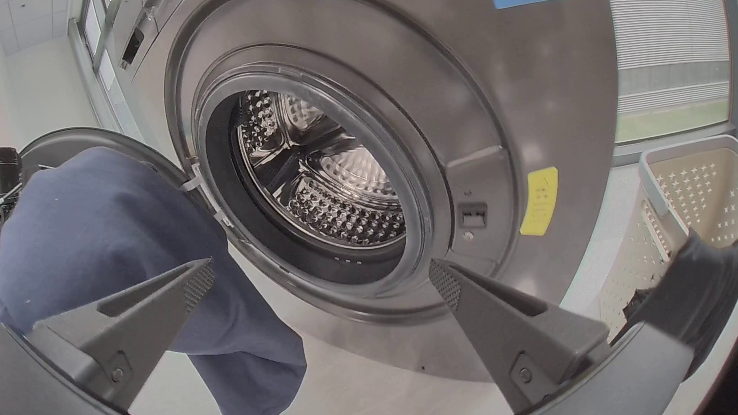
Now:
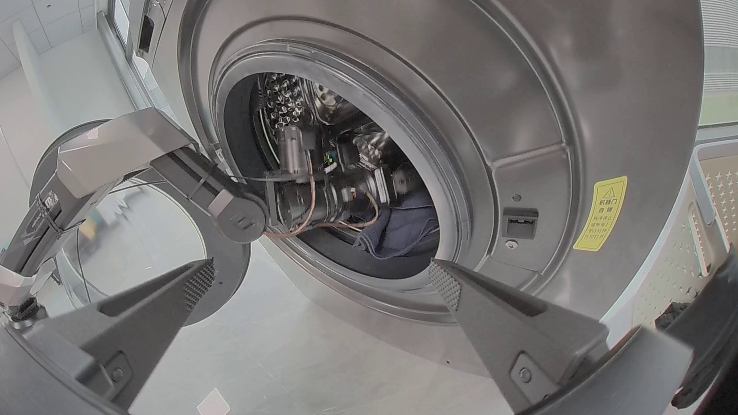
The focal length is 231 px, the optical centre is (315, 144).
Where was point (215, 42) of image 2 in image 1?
[206, 61]
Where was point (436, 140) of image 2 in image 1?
[398, 147]
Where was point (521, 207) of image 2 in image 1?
[472, 201]
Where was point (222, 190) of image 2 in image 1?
moved
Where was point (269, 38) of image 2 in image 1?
[260, 60]
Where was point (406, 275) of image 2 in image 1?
[375, 279]
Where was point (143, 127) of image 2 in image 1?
moved
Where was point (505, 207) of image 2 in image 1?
[458, 202]
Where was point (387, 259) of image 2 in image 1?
[355, 263]
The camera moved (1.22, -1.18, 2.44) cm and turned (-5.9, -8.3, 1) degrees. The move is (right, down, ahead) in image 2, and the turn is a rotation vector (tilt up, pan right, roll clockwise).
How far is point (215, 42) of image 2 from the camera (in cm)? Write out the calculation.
Same point in image 1: (206, 61)
Lens distortion: too large to triangulate
Estimated depth ~ 20.5 cm
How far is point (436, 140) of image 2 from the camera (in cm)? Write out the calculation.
Same point in image 1: (398, 147)
Lens distortion: too large to triangulate
Estimated depth ~ 12.0 cm
